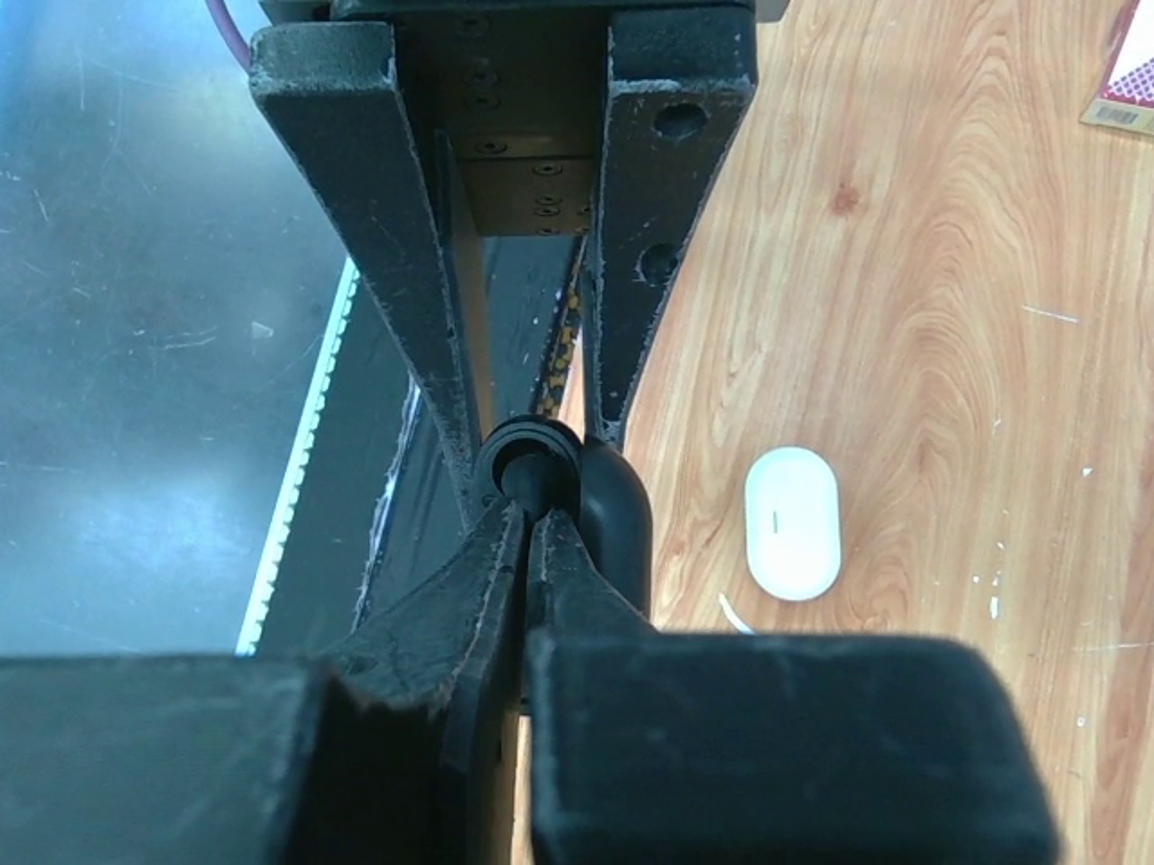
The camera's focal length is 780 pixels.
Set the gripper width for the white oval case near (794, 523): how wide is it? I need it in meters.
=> 0.040 meters.
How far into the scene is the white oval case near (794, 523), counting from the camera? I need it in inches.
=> 13.1 inches.
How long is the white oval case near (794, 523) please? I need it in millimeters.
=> 66 millimeters.
